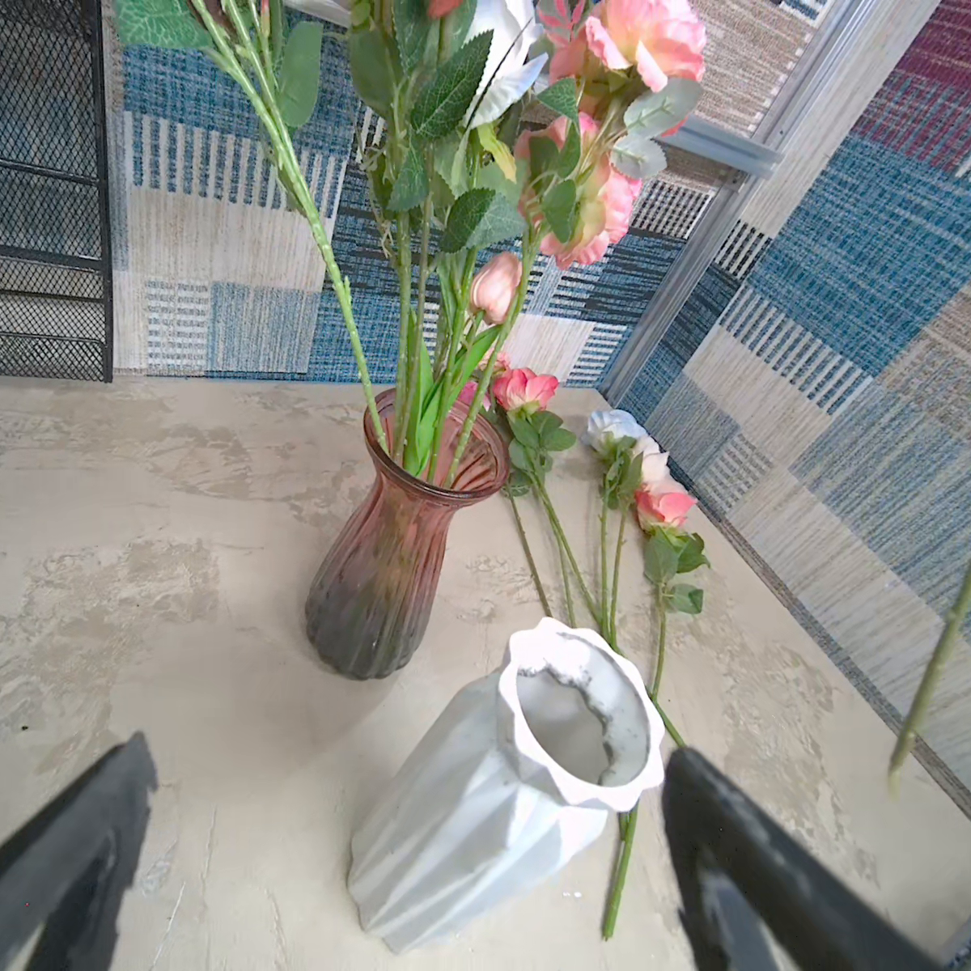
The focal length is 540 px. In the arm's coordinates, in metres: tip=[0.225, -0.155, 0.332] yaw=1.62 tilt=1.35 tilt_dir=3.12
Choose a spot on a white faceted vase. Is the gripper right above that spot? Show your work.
White faceted vase: at (536, 756)
Where the gripper would land: below the picture
Error right in the picture: about 0.075 m
Error up in the picture: about 0.047 m
Picture right, in the arm's axes = (cos(yaw), sin(yaw)) = (cos(1.62), sin(1.62)) = (-0.049, 0.999)
Picture up, in the arm's axes = (-sin(yaw), cos(yaw)) = (-0.999, -0.049)
Move = error right * picture right + error up * picture up = 0.075 * (-0.049, 0.999) + 0.047 * (-0.999, -0.049) = (-0.051, 0.073) m
Target = tip + move = (0.225, -0.155) + (-0.051, 0.073) = (0.174, -0.082) m
Length of the move = sqrt((-0.051)^2 + 0.073^2) = 0.089 m
Lined up (within 0.02 m)? 0.089 >= 0.02, so no
